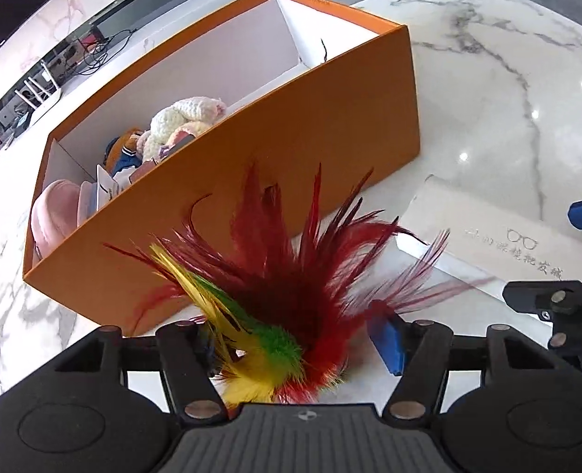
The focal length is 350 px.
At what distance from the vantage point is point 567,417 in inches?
1.76

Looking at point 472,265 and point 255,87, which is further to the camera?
point 255,87

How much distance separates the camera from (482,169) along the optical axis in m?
0.24

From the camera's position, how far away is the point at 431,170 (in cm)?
26.0

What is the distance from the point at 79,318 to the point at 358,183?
0.30 meters

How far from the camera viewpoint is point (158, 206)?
193mm

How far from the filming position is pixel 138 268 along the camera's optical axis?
218 millimetres

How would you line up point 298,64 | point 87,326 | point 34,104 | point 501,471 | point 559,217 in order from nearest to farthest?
point 501,471, point 559,217, point 87,326, point 298,64, point 34,104

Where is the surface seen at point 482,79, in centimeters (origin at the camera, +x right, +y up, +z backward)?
(19.7, 16.2, -29.5)

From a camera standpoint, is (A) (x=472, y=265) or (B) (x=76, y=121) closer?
(A) (x=472, y=265)

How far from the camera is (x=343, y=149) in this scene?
22.8cm

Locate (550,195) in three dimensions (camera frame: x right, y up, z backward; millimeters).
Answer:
(198, 30, -211)

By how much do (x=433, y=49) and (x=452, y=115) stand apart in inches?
4.97

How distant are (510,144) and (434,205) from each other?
11.4cm

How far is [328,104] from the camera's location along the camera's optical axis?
0.20 meters

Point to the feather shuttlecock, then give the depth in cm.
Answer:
(286, 282), 15.2 cm

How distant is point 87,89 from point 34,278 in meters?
1.33

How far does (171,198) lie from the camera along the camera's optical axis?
194 millimetres
